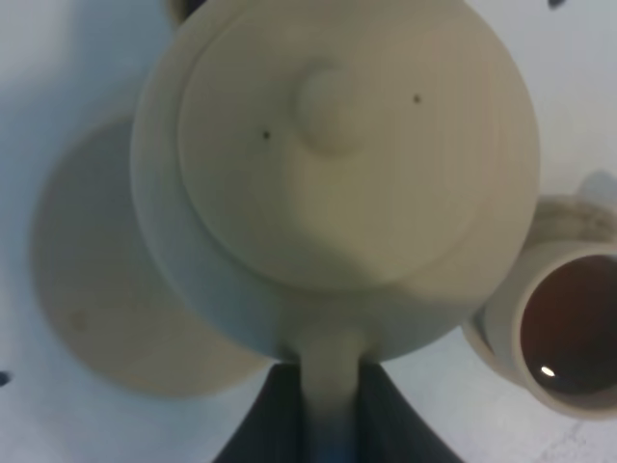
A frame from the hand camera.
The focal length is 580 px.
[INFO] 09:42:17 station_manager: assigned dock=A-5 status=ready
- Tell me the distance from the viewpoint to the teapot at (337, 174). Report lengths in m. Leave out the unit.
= 0.104
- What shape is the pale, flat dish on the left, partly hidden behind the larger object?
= The dish looks round.
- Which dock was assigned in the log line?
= Dock A-5
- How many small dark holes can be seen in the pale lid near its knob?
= Two holes
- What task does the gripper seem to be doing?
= It seems to be handling a pale teapot, perhaps to serve a drink.
